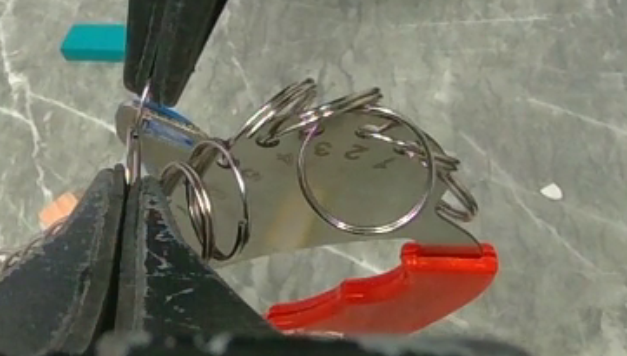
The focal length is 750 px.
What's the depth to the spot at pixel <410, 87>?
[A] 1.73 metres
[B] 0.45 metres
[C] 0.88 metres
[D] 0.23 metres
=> [B] 0.45 metres
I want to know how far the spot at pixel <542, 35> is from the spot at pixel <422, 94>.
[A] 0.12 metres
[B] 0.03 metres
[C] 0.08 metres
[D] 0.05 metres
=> [C] 0.08 metres
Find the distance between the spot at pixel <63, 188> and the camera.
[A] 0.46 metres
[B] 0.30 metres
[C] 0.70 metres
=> [A] 0.46 metres
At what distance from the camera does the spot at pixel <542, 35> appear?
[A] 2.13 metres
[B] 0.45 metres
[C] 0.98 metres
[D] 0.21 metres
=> [B] 0.45 metres
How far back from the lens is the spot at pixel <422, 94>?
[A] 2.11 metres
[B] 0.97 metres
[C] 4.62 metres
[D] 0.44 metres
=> [D] 0.44 metres
